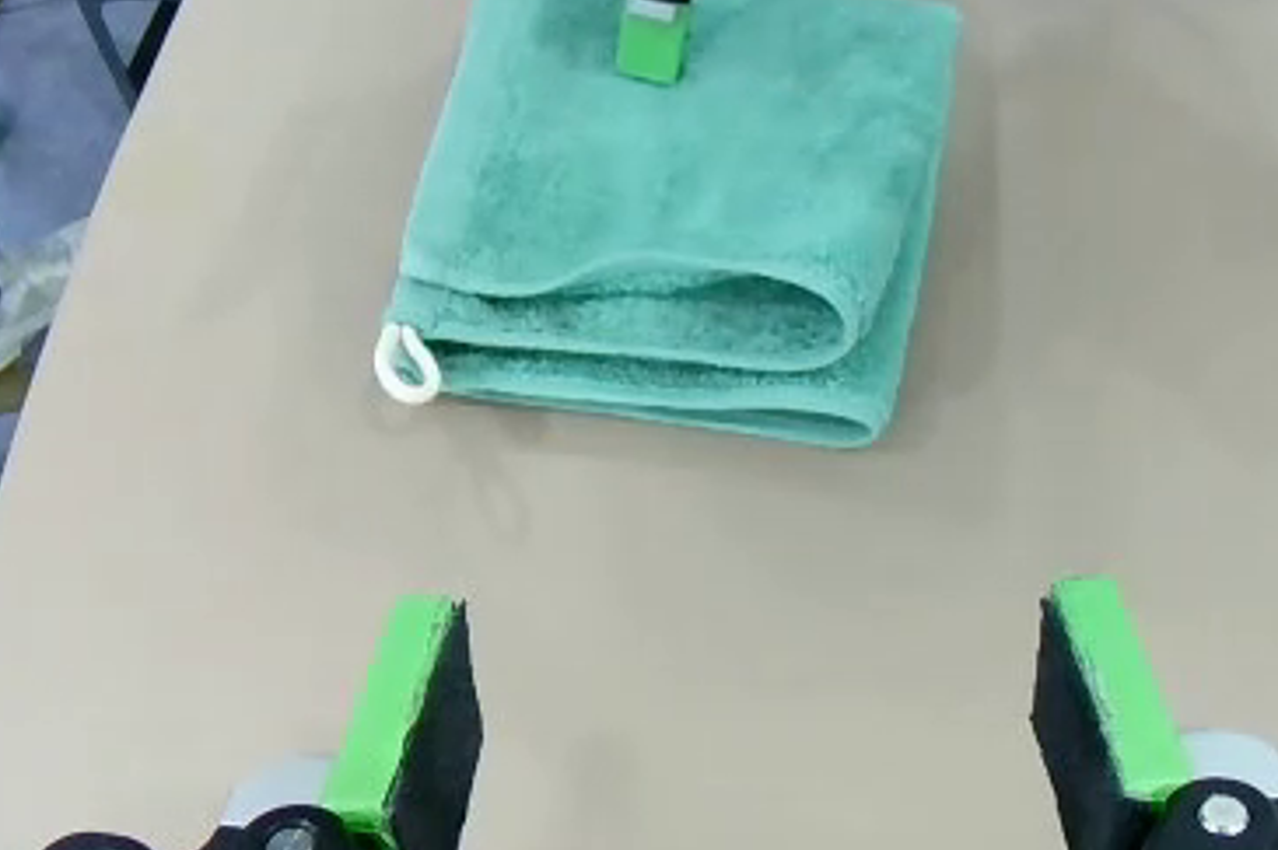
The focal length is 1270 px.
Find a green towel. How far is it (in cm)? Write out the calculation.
Location: (695, 253)
Endpoints: (427, 160), (930, 228)
Size in the image = √((930 − 427)² + (228 − 160)²) = 508 px
True size ≈ 17.4 cm
Depth = focal length × true size ÷ size in the image = 1270 × 17.4 ÷ 508 = 43.5 cm
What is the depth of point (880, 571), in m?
0.374
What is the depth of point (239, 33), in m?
0.512
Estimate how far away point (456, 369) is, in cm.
40.7
